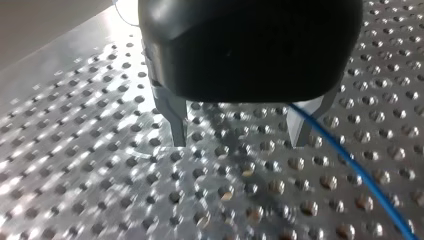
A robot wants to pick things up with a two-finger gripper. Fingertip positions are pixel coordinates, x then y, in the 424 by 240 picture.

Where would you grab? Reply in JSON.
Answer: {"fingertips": [[317, 179], [329, 108]]}

